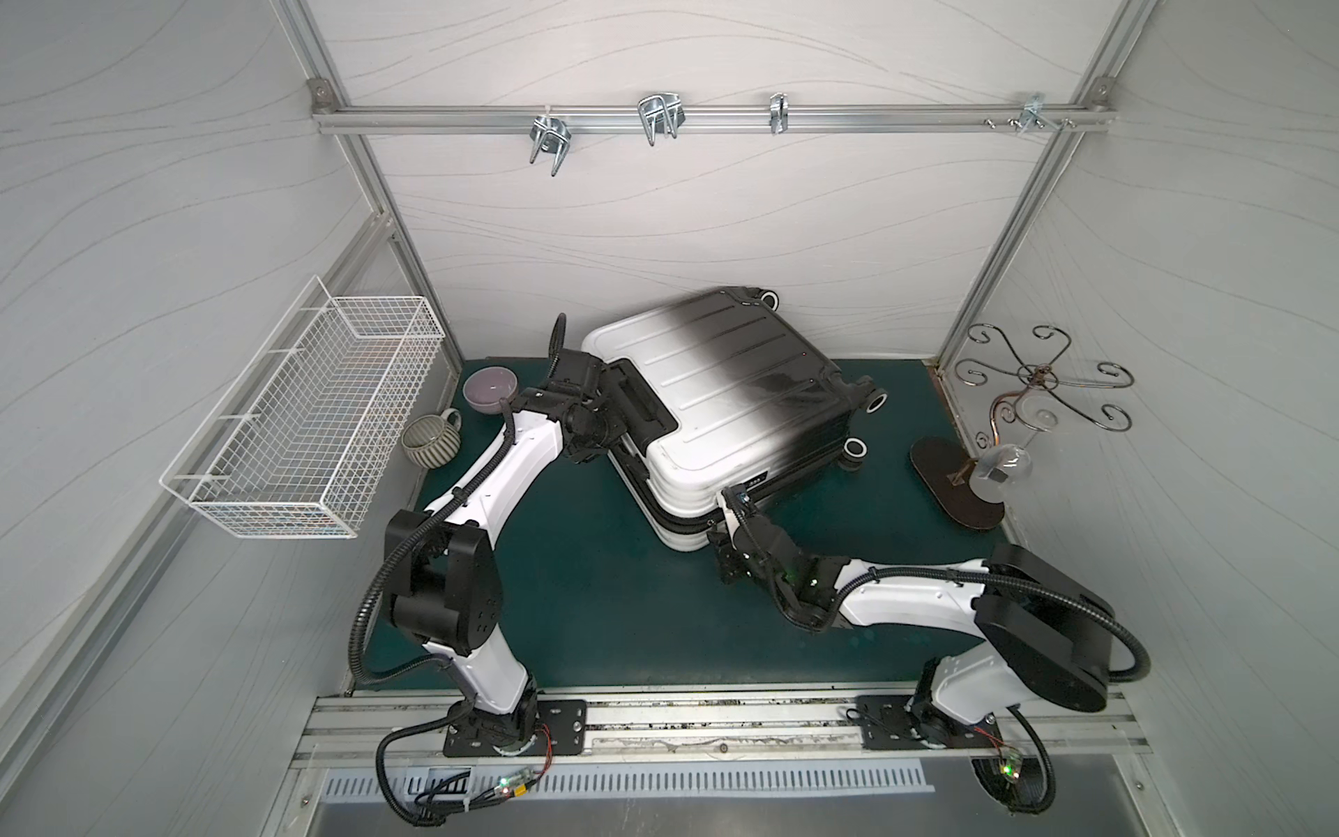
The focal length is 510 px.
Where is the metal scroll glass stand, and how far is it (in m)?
(938, 465), 1.067 m
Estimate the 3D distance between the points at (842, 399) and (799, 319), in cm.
36.3
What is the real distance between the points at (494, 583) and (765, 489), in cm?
49.9
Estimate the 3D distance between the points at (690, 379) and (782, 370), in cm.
16.8
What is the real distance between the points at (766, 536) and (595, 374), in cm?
32.6
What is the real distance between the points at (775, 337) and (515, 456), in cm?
57.3
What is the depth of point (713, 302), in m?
1.039
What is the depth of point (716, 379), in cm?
89.7
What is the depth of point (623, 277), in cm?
109.0
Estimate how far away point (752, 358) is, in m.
0.927
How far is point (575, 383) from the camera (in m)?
0.697
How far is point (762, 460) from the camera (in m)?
0.806
